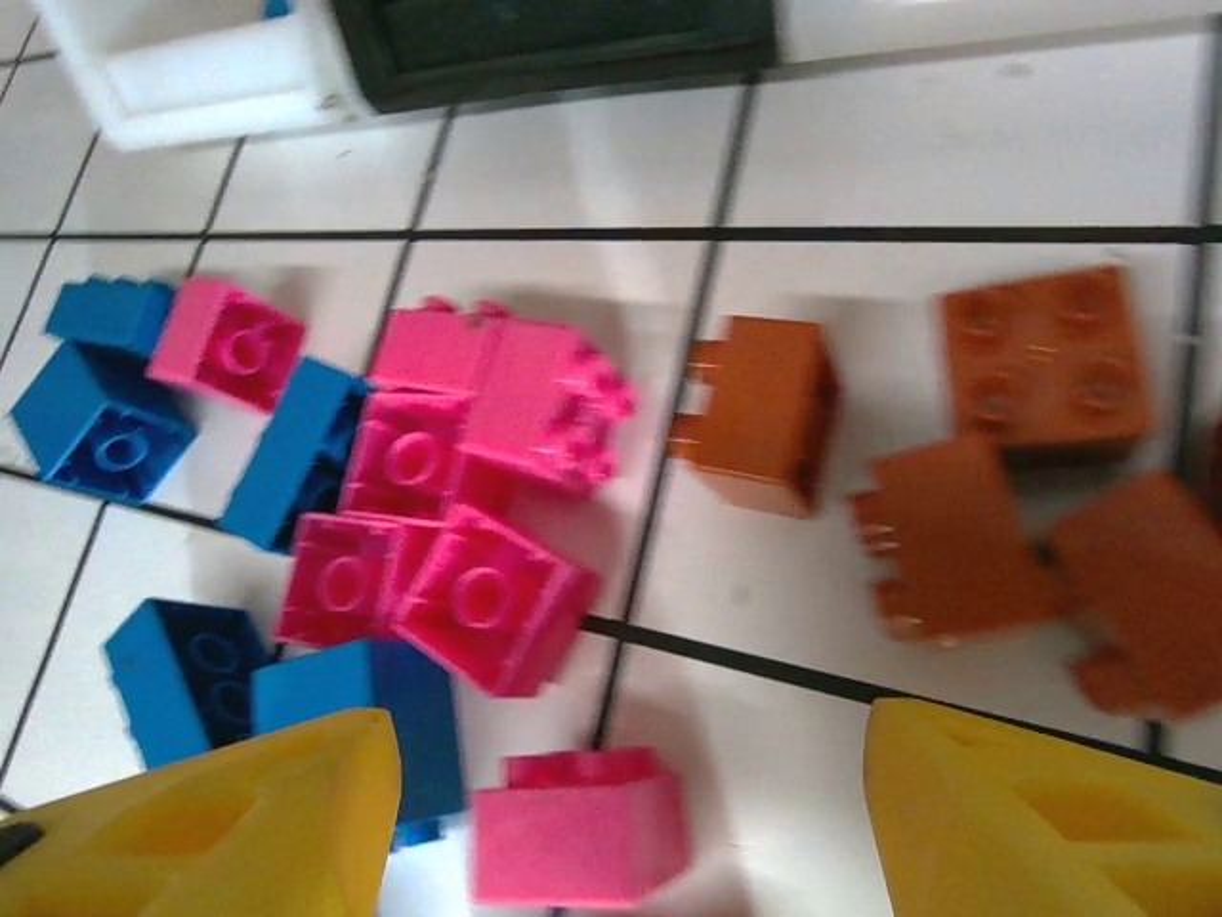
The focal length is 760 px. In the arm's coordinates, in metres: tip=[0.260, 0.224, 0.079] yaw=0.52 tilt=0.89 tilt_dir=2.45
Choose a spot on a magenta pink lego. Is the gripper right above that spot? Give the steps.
Magenta pink lego: at (583, 830)
Spot straight below the gripper: (761, 743)
Offset right in the picture ≈ -0.024 m
Offset up in the picture ≈ -0.014 m
Picture right, in the arm's axes = (cos(yaw), sin(yaw)) = (cos(0.52), sin(0.52)) = (0.868, 0.497)
Picture up, in the arm's axes = (-sin(yaw), cos(yaw)) = (-0.497, 0.868)
Move = offset right · picture right + offset up · picture up = -0.024 · (0.868, 0.497) + (-0.014) · (-0.497, 0.868) = (-0.014, -0.024) m
Target = tip + move = (0.260, 0.224) + (-0.014, -0.024) = (0.246, 0.200) m
Distance to move = √((-0.014)² + (-0.024)²) = 0.028 m
Lined up (within 0.02 m)? 0.028 ≥ 0.02, so no
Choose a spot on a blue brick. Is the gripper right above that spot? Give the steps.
Blue brick: at (107, 430)
Spot straight below the gripper: (761, 743)
Offset right in the picture ≈ -0.185 m
Offset up in the picture ≈ 0.091 m
Picture right, in the arm's axes = (cos(yaw), sin(yaw)) = (cos(0.52), sin(0.52)) = (0.868, 0.497)
Picture up, in the arm's axes = (-sin(yaw), cos(yaw)) = (-0.497, 0.868)
Move = offset right · picture right + offset up · picture up = -0.185 · (0.868, 0.497) + 0.091 · (-0.497, 0.868) = (-0.206, -0.013) m
Target = tip + move = (0.260, 0.224) + (-0.206, -0.013) = (0.054, 0.211) m
Distance to move = √((-0.206)² + (-0.013)²) = 0.206 m
Lined up (within 0.02 m)? 0.206 ≥ 0.02, so no
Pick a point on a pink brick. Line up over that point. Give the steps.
Pink brick: at (226, 344)
Spot straight below the gripper: (761, 743)
Offset right in the picture ≈ -0.140 m
Offset up in the picture ≈ 0.110 m
Picture right, in the arm's axes = (cos(yaw), sin(yaw)) = (cos(0.52), sin(0.52)) = (0.868, 0.497)
Picture up, in the arm's axes = (-sin(yaw), cos(yaw)) = (-0.497, 0.868)
Move = offset right · picture right + offset up · picture up = -0.140 · (0.868, 0.497) + 0.110 · (-0.497, 0.868) = (-0.176, 0.026) m
Target = tip + move = (0.260, 0.224) + (-0.176, 0.026) = (0.084, 0.250) m
Distance to move = √((-0.176)² + 0.026²) = 0.178 m
Lined up to begin with (within 0.02 m)? 0.178 ≥ 0.02, so no
